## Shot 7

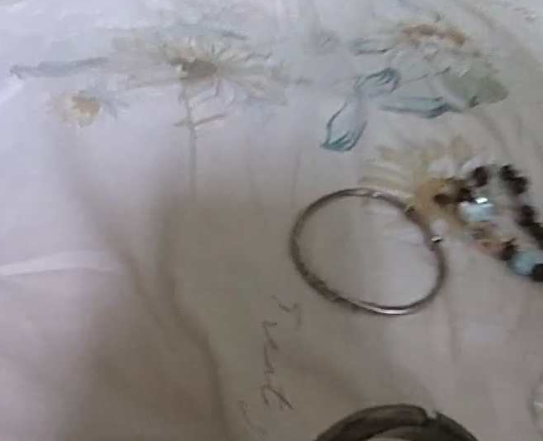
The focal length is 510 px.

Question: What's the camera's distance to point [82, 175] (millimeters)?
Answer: about 243 millimetres

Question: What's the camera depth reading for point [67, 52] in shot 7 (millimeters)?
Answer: about 349 millimetres

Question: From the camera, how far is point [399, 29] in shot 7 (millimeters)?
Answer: about 399 millimetres

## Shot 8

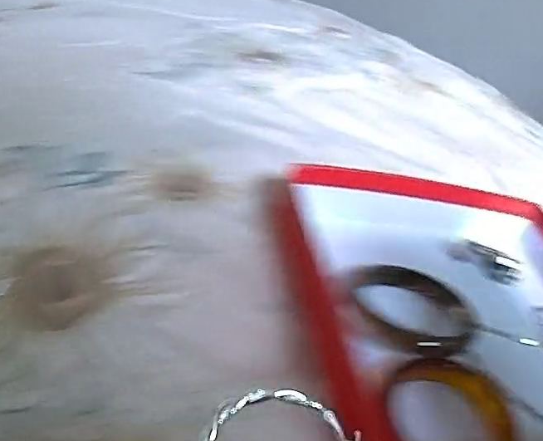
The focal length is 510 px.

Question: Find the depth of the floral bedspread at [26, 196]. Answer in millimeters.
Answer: about 281 millimetres

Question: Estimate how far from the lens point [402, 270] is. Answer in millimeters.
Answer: about 301 millimetres

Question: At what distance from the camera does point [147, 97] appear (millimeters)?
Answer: about 421 millimetres

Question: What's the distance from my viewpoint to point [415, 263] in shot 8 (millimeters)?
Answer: about 324 millimetres

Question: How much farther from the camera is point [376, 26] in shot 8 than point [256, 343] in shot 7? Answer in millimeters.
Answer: 2162 millimetres

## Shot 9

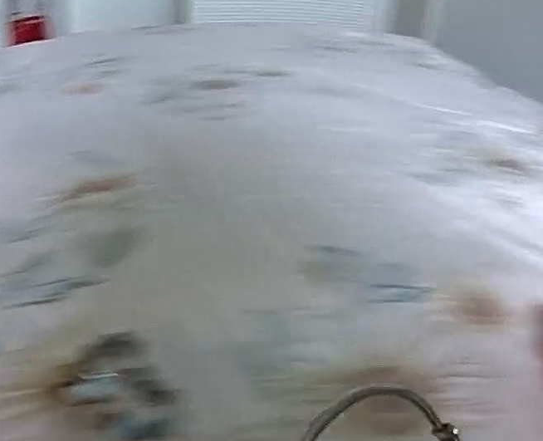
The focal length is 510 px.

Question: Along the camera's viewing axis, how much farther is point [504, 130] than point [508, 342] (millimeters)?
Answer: about 335 millimetres

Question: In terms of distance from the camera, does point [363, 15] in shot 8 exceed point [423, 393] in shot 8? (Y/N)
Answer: Y

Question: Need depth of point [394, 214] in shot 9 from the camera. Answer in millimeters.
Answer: about 429 millimetres

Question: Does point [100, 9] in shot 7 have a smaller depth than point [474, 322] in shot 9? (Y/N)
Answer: N

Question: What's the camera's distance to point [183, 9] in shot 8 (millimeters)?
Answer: about 702 millimetres

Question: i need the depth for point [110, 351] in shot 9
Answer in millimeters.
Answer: about 289 millimetres

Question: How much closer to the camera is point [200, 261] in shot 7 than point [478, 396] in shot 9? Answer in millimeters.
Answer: 66 millimetres

